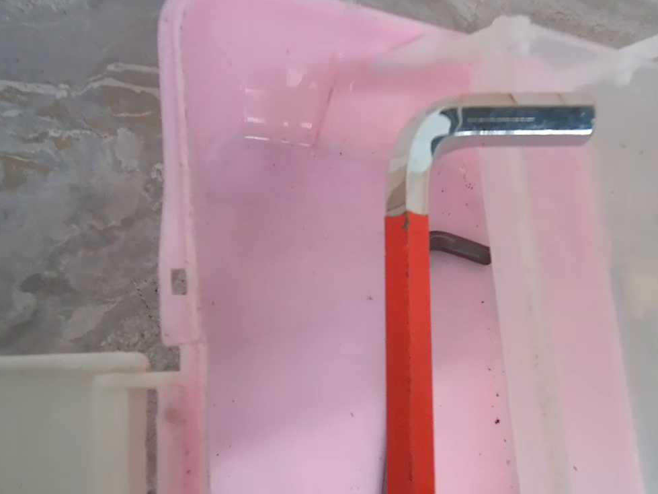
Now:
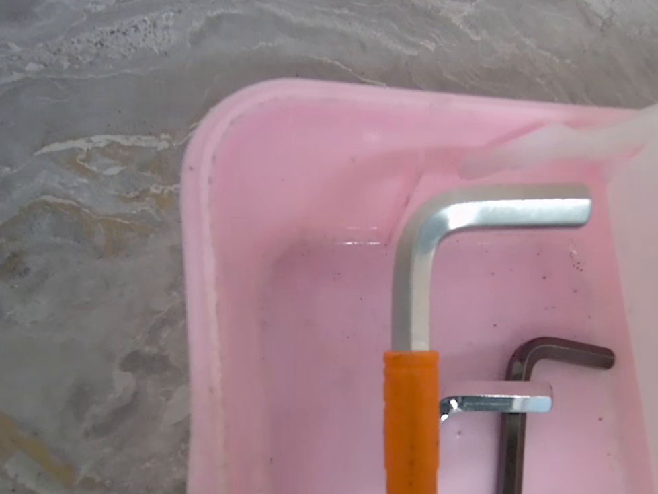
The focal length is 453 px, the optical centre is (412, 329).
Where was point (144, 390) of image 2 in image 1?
[44, 309]
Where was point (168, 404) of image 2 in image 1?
[68, 322]
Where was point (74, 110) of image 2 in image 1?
out of view
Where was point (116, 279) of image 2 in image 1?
[15, 210]
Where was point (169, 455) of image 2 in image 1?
hidden
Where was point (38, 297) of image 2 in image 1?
out of view
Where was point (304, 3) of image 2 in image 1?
out of view
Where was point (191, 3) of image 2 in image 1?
out of view
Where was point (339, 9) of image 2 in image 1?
out of view
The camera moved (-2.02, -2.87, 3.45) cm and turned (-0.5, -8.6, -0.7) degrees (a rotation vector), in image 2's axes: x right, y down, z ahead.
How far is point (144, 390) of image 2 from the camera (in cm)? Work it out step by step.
Same point in image 1: (44, 309)
Lens distortion: small
With the camera's turn undone = (44, 309) rotated by (0.5, 8.6, 0.7) degrees = (145, 304)
Disparity in y = 304 - 390 = -86 px
Pixels from centre = 304 - 329 = -25 px
Depth = (focal length * move down - pixels from centre * move ahead) / disparity = (453 * (-2.87) - (-25) * 3.45) / (-86) = (-1300.11 - (-86.25)) / (-86) = -1213.86 / (-86) = 14.1 cm
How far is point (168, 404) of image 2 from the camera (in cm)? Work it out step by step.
Same point in image 1: (68, 322)
Lens distortion: small
With the camera's turn undone = (68, 322) rotated by (0.5, 8.6, 0.7) degrees = (165, 315)
Disparity in y = 315 - 404 = -89 px
Pixels from centre = 315 - 329 = -14 px
Depth = (focal length * move down - pixels from centre * move ahead) / disparity = (453 * (-2.87) - (-14) * 3.45) / (-89) = (-1300.11 - (-48.3)) / (-89) = -1251.81 / (-89) = 14.1 cm
